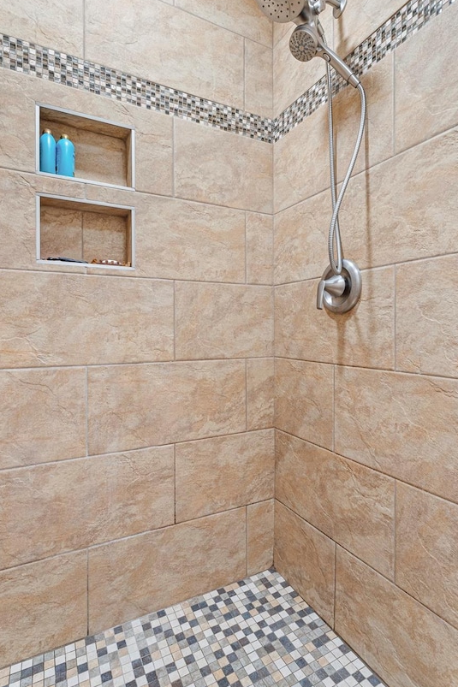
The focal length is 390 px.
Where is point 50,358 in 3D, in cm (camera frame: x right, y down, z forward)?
(-54, 4, 120)

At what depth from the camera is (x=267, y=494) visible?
5.20 ft

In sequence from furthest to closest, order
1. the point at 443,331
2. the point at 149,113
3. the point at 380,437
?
the point at 149,113 > the point at 380,437 > the point at 443,331

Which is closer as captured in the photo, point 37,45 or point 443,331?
point 443,331

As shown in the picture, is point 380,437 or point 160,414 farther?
point 160,414

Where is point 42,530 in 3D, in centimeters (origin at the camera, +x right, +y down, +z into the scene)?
(-57, 57, 121)

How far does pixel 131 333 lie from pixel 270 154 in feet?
3.00

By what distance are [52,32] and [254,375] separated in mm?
1286

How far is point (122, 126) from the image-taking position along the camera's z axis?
4.24 ft

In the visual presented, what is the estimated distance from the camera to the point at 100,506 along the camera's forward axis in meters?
1.29

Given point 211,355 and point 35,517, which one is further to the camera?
point 211,355

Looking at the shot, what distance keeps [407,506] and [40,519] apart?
106cm

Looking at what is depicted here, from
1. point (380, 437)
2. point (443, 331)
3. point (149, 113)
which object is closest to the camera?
point (443, 331)

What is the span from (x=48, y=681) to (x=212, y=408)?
0.91 m

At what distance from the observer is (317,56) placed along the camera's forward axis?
1.17 meters

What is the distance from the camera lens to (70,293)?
1225mm

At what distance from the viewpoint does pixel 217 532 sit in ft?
4.88

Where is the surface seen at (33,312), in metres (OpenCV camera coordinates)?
(-0.58, -0.09, 1.18)

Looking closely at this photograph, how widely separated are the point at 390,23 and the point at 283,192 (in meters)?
0.59

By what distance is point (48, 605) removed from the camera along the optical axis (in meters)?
1.22

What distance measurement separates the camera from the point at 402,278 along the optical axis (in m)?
1.03

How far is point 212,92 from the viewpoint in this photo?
145 centimetres

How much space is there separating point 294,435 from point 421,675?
73 centimetres
